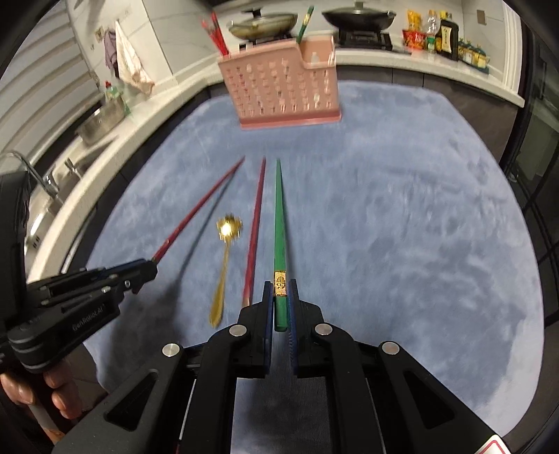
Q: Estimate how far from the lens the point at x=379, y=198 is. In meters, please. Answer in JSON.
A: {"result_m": 0.220}
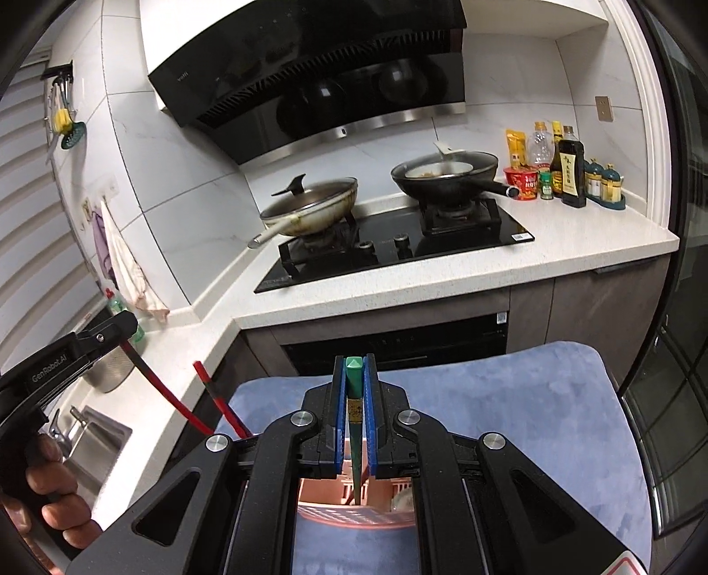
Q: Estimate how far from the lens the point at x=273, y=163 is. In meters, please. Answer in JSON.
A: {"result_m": 0.991}
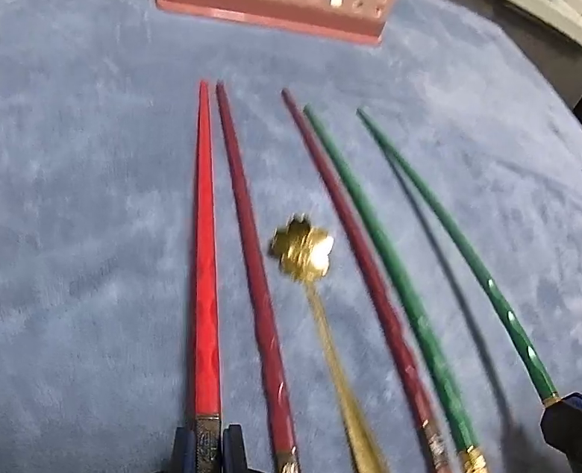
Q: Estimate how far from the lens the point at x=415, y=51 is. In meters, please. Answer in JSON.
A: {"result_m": 0.393}
